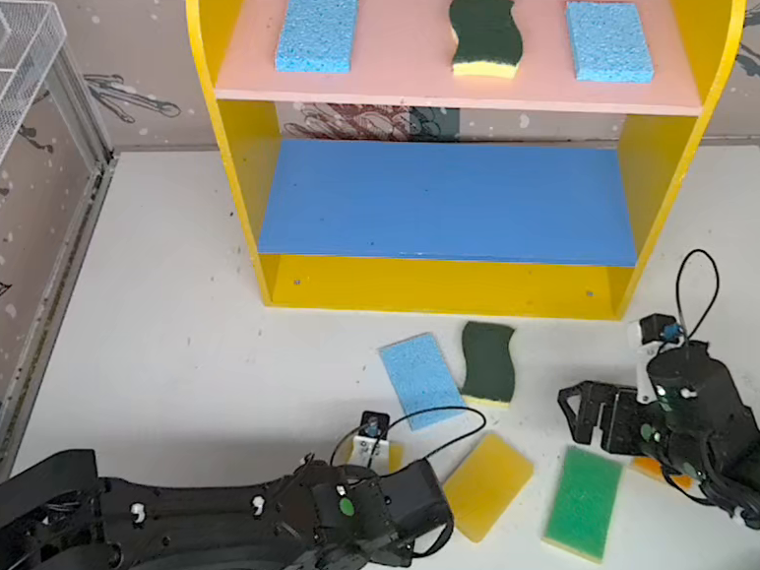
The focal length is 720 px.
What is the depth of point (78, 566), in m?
0.424
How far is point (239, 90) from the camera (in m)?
0.724
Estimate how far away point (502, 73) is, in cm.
73.2
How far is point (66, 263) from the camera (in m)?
1.145
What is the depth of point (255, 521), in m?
0.533
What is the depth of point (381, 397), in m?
0.947
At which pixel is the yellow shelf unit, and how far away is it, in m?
(486, 224), 0.961 m
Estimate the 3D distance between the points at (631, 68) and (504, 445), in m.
0.489
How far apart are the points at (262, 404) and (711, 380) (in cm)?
57.6
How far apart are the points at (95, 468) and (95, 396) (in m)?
0.521
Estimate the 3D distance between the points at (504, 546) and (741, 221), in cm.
63.4
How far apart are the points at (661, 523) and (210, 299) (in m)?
0.667
